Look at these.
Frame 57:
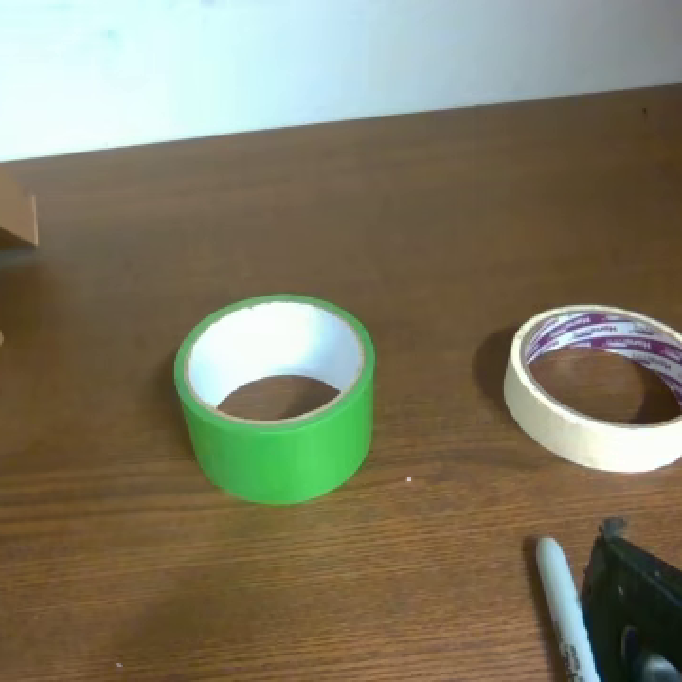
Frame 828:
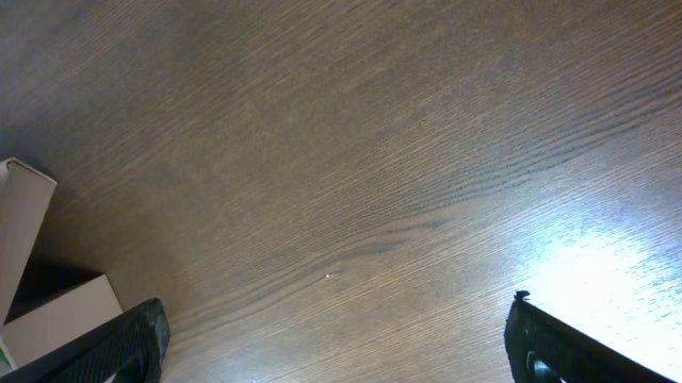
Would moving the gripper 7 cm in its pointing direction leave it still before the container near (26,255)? Yes
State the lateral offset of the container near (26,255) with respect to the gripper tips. Left: 26.5 cm
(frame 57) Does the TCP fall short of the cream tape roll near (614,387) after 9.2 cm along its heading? Yes
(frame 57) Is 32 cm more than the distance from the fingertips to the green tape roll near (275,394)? Yes
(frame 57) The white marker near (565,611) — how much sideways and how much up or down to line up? Right: 10.4 cm, down: 11.5 cm
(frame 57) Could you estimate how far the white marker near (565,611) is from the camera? 22.6 cm
